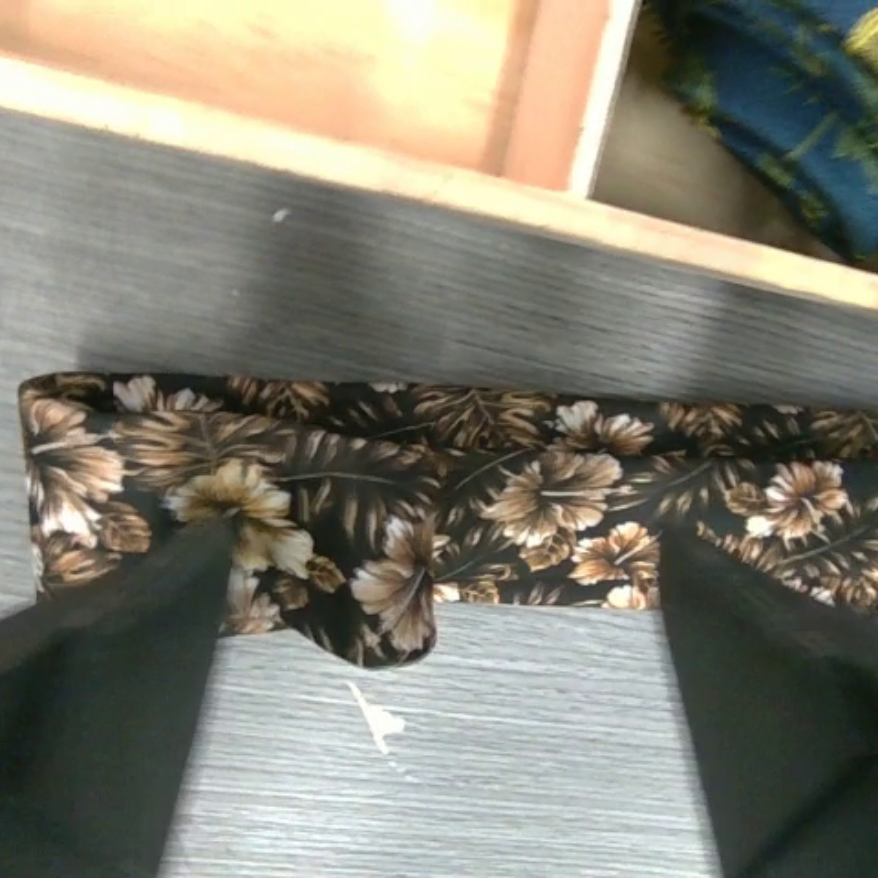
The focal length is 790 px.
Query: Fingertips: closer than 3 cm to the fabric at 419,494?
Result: yep
